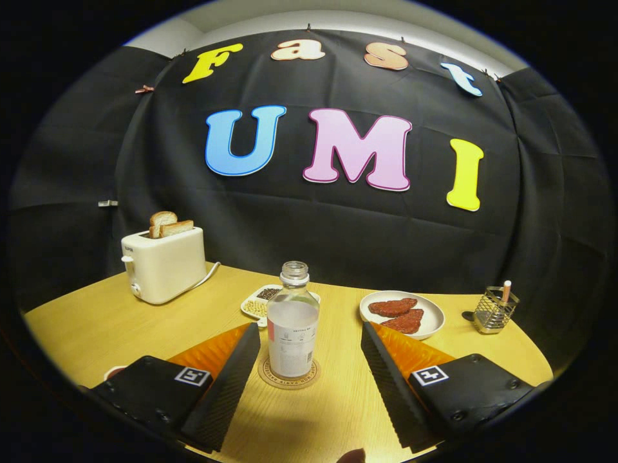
Of the round coaster at column 290, row 383 and the white plate at column 429, row 328, the camera is farther from the white plate.
Depth-wise, of the cream toaster at column 164, row 263 and point column 149, row 151, the nearer is the cream toaster at column 164, row 263.
Measured point to point, point column 409, row 266 and point column 297, row 198 are 18.0 inches apart.
In camera coordinates, point column 409, row 266 has a depth of 25.6 inches.
The distance between the lens and point column 211, row 243 is 29.5 inches.
The picture puts point column 320, row 116 at a depth of 24.2 inches.
The camera's distance to point column 301, row 121 comes out to 24.8 inches.
The round coaster at column 290, row 383 and the white plate at column 429, row 328 are 11.6 inches apart.
